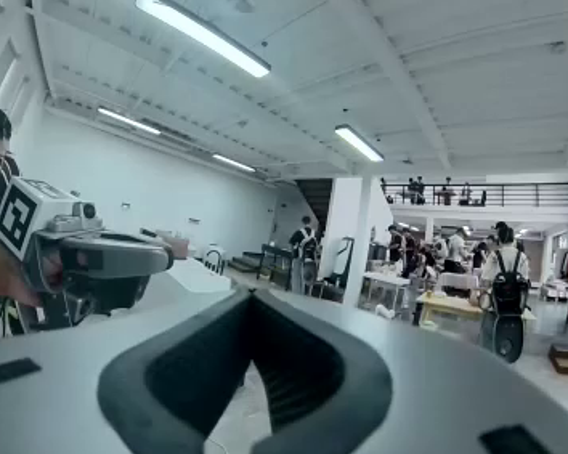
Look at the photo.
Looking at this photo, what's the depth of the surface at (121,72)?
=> Looks like 2.372 metres.
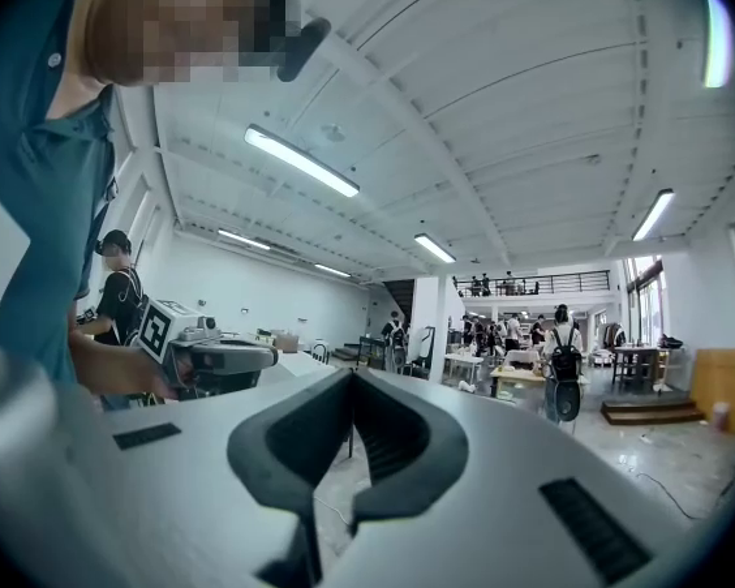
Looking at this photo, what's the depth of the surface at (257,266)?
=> Looks like 4.775 metres.
